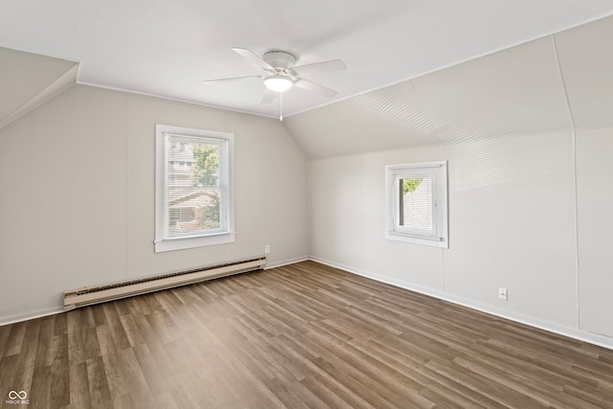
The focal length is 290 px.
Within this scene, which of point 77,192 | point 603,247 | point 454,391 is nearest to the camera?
point 454,391

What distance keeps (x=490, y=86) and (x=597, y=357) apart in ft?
8.25

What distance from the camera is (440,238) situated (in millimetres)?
3781

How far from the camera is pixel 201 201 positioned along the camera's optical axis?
4402mm

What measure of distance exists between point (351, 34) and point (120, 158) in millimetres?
3125

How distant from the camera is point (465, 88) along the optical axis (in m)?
2.94

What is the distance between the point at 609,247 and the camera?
2.59 m

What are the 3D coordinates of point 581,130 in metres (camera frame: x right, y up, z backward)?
(2.57, 0.69, -2.72)

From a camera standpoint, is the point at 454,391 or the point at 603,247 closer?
the point at 454,391

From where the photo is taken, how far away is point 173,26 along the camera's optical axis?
2160 millimetres

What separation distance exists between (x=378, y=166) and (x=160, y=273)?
351 centimetres

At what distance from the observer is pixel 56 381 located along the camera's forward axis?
2121 mm

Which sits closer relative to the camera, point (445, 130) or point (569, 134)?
point (569, 134)

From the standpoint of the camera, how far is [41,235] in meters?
3.20

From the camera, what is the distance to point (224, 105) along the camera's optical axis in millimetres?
4363

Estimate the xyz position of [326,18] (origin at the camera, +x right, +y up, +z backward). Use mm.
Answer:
(139, 1312, -2062)

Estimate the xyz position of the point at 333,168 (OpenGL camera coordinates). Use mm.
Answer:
(487, 649, -5211)

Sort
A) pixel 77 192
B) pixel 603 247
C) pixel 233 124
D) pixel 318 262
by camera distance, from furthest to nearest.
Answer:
pixel 318 262
pixel 233 124
pixel 77 192
pixel 603 247

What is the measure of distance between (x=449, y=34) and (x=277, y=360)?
9.62ft

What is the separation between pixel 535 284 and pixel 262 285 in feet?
10.7

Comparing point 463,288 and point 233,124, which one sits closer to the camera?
point 463,288

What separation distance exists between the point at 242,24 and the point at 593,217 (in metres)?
3.46

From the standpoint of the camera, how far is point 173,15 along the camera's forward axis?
2025mm
